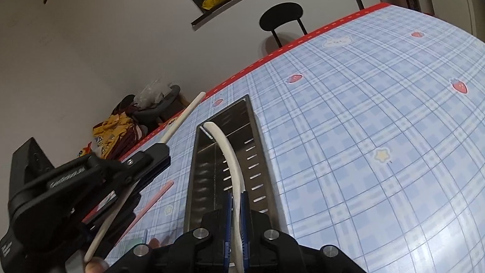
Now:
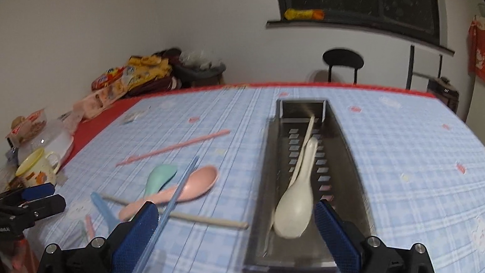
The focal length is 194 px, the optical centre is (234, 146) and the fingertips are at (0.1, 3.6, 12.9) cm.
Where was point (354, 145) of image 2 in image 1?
[299, 136]
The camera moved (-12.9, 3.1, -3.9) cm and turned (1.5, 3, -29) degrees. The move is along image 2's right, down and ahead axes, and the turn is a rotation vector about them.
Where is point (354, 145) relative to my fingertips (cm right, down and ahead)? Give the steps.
In image 1: (299, 136)
Lens distortion: too large to triangulate
Depth by eye ≈ 26.1 cm
Right of the camera ≈ 18.9 cm
Down from the camera ≈ -0.1 cm
Offset = (right, down, depth) - fingertips = (18.9, -0.1, 26.1) - (0.1, 3.6, 12.9) = (18.8, -3.7, 13.2) cm
Is that point where the fingertips would close? no
